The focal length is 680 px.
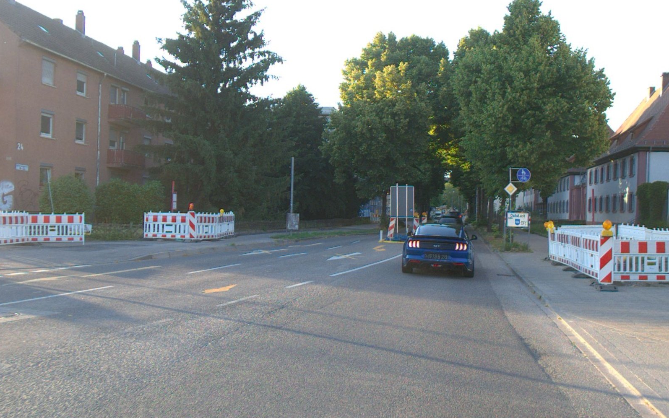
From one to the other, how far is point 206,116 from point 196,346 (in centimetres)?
3590

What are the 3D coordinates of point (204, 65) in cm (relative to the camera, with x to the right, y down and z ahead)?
(-789, -829, 4103)

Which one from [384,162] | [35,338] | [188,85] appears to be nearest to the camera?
[35,338]

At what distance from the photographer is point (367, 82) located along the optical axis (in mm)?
60678

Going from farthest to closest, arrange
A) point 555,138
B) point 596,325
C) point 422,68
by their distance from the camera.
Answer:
point 422,68, point 555,138, point 596,325

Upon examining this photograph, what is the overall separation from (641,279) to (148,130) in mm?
34175

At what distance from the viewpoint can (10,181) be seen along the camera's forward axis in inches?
1368

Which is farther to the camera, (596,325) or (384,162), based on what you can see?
(384,162)

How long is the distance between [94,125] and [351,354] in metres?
38.4

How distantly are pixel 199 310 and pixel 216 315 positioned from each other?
590mm

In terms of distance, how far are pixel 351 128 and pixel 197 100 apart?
13742 millimetres

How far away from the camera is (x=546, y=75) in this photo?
28889 millimetres

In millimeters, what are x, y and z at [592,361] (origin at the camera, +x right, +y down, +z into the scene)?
(2929, 1655, 7674)

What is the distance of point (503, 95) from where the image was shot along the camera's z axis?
30054mm

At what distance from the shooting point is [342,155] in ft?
173

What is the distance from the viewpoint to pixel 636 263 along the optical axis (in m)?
22.5

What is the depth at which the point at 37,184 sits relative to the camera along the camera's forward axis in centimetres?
3649

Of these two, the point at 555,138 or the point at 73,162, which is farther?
the point at 73,162

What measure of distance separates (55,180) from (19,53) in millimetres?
6934

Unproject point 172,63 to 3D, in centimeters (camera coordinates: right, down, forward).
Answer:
(-1013, -863, 4233)

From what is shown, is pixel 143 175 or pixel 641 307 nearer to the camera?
pixel 641 307

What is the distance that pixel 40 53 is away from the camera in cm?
3652

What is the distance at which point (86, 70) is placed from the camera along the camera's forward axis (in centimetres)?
4102
